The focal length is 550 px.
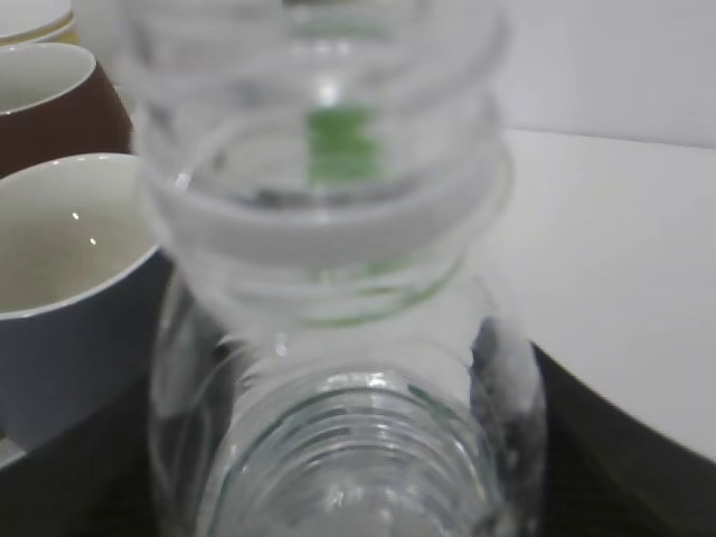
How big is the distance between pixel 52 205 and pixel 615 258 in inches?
8.89

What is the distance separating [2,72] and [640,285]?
12.43 inches

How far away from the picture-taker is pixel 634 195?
10.74 inches

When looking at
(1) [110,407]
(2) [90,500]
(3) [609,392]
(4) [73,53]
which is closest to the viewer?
(2) [90,500]

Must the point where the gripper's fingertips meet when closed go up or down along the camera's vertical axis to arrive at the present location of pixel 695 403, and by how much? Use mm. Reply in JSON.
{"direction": "down", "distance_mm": 27}

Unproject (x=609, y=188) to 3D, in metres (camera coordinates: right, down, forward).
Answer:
(0.126, -0.030, 0.279)

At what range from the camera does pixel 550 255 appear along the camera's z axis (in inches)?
9.73

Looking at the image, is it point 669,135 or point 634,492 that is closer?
point 634,492

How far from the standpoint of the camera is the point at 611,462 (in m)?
0.069

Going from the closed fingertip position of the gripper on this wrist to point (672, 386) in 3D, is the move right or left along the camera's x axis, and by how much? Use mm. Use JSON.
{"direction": "right", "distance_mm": 109}

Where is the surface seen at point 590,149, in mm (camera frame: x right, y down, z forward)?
(128, -55, 307)

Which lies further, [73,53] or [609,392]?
[73,53]

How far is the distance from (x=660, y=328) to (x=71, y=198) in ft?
0.730

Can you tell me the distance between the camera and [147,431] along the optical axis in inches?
3.05

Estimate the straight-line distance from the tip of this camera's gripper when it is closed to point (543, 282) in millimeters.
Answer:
139

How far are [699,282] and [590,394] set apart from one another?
0.562 ft

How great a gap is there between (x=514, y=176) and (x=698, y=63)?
11.3cm

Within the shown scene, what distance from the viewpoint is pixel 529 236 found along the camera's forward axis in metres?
0.258

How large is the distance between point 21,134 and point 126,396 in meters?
0.193

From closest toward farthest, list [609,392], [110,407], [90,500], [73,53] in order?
1. [90,500]
2. [110,407]
3. [609,392]
4. [73,53]

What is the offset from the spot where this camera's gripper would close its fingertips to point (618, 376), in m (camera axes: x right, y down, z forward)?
(0.093, 0.020, 0.076)

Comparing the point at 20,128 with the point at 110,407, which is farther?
the point at 20,128

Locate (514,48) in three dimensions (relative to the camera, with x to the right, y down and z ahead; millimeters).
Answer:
(91, -118, 326)

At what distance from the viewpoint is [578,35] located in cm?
30.7

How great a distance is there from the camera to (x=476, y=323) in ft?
0.770

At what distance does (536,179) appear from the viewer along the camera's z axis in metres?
0.291

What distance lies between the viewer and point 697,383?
19.2cm
